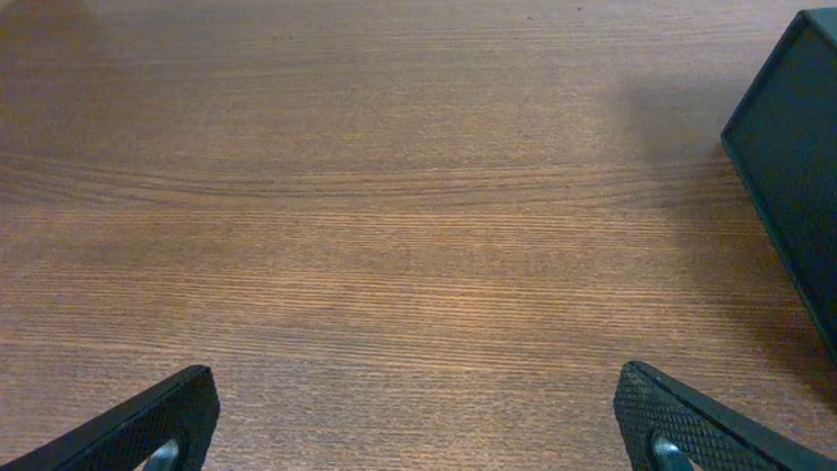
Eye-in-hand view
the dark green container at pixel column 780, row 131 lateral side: Right
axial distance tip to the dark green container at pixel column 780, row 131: 157 mm
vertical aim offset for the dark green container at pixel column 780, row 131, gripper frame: Up by 24 mm
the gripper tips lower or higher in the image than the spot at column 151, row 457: Higher
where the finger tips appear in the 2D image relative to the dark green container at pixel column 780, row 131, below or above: Below
